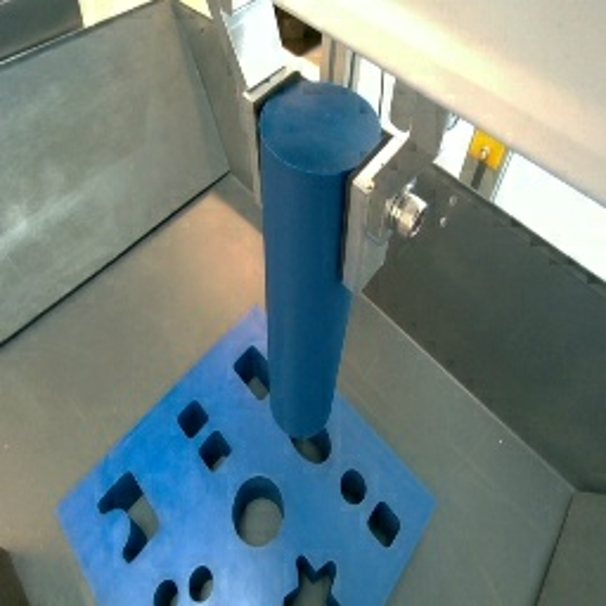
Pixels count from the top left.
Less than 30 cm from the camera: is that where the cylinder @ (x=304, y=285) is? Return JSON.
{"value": true}
